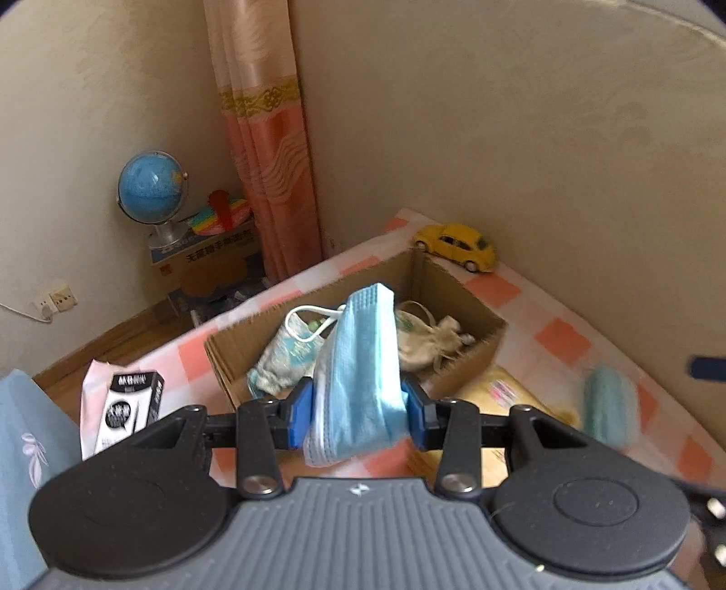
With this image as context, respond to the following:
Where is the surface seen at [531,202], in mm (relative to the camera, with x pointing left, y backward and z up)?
(-206, -353, 123)

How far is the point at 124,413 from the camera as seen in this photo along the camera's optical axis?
10.73 inches

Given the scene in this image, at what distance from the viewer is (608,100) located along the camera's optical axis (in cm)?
21.0

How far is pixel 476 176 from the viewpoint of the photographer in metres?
0.407

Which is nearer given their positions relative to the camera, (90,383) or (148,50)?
(90,383)

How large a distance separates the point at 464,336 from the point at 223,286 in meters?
0.878

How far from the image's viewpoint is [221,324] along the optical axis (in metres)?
0.376

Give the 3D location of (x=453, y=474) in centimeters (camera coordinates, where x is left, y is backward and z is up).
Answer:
(-2.0, -6.3, -3.6)

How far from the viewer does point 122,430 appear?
0.259 metres

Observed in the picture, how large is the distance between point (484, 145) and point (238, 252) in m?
0.787

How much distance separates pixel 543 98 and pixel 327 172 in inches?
21.90

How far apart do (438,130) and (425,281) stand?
0.769 feet

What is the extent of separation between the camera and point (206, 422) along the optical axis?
0.088 metres

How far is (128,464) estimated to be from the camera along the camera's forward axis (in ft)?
0.185

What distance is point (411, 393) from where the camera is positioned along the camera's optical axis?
127 millimetres

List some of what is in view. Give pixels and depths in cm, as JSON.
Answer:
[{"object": "folded blue face mask", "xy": [358, 376], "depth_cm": 13.4}]

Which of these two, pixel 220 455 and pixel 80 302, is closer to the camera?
pixel 220 455

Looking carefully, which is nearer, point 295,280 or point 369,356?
point 369,356
